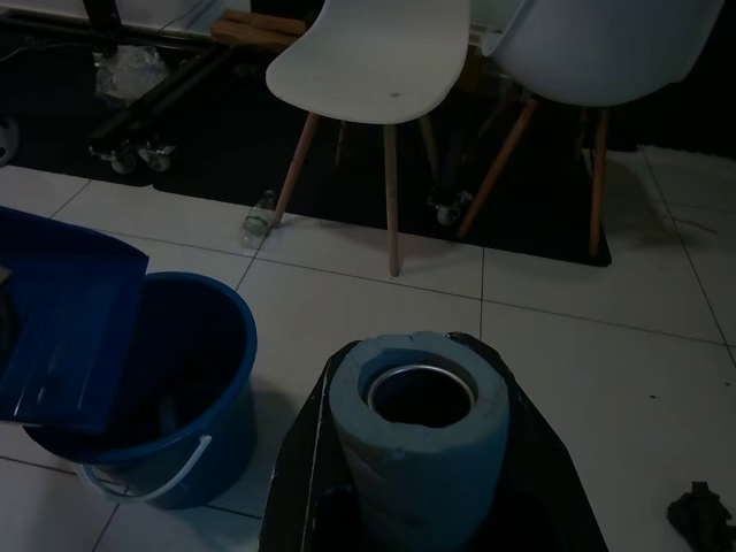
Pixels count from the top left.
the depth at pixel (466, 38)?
105.1 cm.
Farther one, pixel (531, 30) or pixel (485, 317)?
Pixel (485, 317).
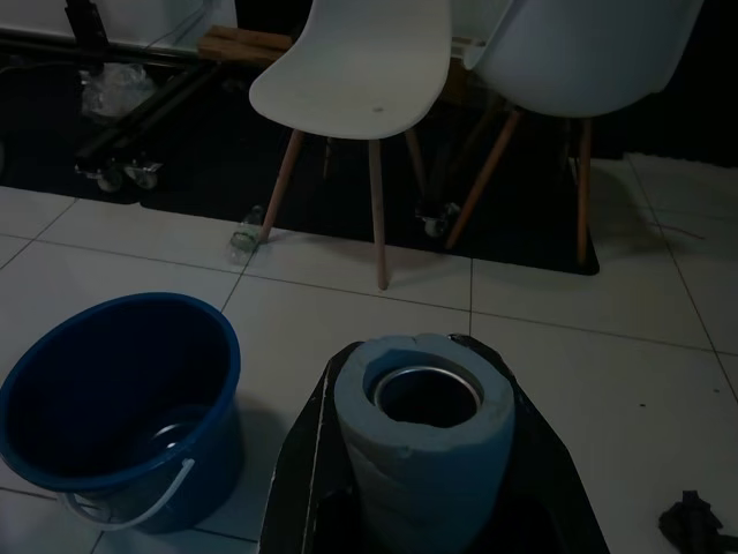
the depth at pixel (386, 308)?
111.8 cm.
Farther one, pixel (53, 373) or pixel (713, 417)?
Pixel (713, 417).
